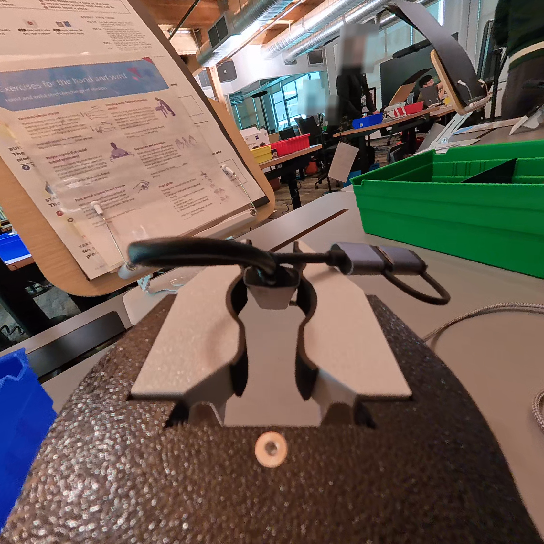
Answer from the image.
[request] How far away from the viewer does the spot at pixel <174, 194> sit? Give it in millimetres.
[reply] 371 mm
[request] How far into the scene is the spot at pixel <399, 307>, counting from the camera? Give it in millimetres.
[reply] 291 mm
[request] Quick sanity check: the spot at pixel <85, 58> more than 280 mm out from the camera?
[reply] yes
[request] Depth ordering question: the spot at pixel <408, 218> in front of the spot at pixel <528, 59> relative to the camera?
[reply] yes
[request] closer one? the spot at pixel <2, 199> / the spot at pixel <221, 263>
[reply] the spot at pixel <221, 263>
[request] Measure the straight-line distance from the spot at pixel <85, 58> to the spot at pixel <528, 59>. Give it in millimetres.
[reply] 1483 mm
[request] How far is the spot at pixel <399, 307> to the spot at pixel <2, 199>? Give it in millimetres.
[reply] 449 mm
